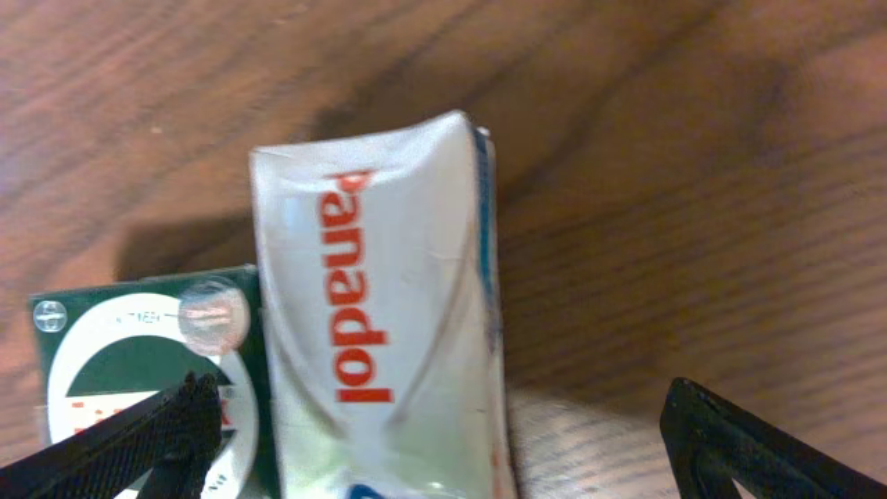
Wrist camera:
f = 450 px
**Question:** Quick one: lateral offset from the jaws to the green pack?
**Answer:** For the green pack: 0.071 m left.

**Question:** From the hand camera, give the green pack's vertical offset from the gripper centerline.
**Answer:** Move 0.011 m up.

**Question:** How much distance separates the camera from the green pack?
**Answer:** 0.102 m from the camera.

